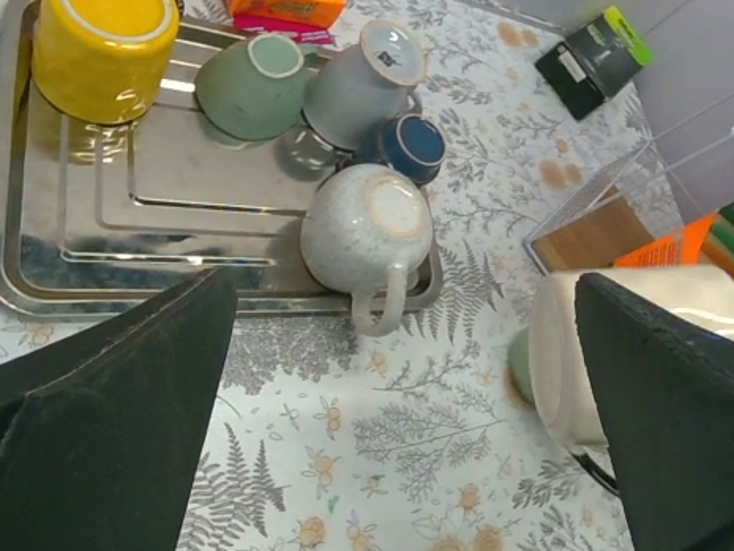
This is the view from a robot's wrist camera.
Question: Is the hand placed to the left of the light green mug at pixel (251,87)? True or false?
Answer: false

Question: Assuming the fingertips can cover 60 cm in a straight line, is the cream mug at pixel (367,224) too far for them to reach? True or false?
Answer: false

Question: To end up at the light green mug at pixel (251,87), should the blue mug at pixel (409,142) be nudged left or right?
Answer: left

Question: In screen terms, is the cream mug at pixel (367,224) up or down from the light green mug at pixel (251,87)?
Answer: down

